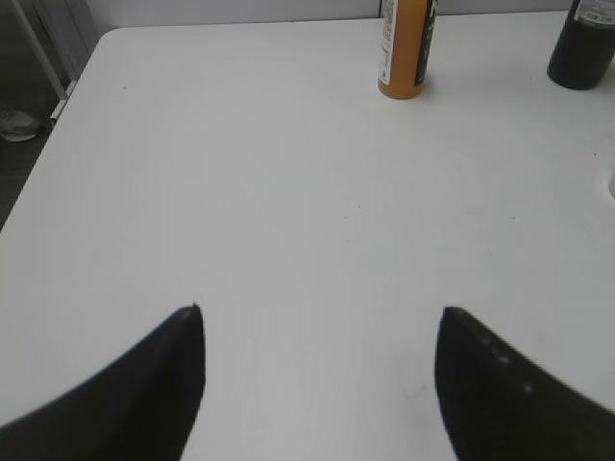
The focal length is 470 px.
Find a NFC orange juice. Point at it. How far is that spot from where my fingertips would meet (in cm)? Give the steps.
Where the fingertips would meet: pixel (316, 339), depth ≈ 12.0 cm
NFC orange juice: pixel (407, 47), depth ≈ 48.7 cm
Ahead = object depth - fingertip depth = 48.7 - 12.0 = 36.7 cm
Right of the fingertips ≈ 10.0 cm
Down from the fingertips ≈ -20.3 cm
Distance = √(ahead² + right² + down²) = √(36.7² + 10.0² + (-20.3)²) = 43.1 cm
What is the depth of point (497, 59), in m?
0.577
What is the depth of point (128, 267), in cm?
39.0
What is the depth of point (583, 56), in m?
0.506
